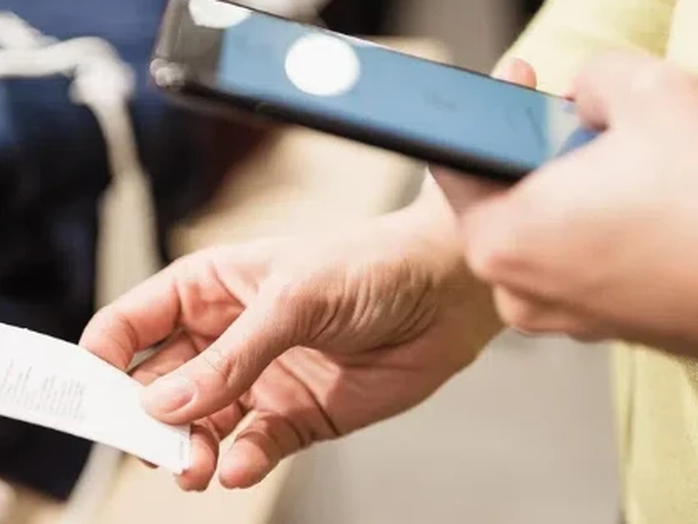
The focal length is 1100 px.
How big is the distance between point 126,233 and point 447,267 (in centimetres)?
24

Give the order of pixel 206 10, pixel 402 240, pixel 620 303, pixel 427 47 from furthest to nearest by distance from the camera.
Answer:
pixel 427 47 > pixel 402 240 > pixel 206 10 > pixel 620 303

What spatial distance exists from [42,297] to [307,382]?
19cm

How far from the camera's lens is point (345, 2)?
4.26 feet

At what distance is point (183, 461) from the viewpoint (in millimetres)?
393

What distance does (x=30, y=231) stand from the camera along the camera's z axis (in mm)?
597

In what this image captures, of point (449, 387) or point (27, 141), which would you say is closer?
point (27, 141)

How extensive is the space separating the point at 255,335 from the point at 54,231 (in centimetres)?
24

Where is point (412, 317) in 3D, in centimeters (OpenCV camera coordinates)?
(3, 2, 47)

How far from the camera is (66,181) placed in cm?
61

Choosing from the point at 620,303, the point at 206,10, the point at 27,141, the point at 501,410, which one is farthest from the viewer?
the point at 501,410

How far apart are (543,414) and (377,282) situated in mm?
952

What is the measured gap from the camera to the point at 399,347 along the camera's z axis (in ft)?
1.59

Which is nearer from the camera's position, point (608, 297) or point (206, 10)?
point (608, 297)

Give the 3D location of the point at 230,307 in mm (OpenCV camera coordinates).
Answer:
(-51, 19, 472)

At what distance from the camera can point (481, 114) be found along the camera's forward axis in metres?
0.34

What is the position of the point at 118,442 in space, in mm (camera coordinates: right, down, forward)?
(-81, 63, 382)

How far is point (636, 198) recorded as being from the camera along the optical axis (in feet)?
0.94

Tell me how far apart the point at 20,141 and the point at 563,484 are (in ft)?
2.88

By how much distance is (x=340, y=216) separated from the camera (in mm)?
761

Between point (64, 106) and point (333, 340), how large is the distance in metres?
0.24

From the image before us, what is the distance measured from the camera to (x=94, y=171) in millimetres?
626

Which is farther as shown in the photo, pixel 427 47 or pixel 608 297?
pixel 427 47
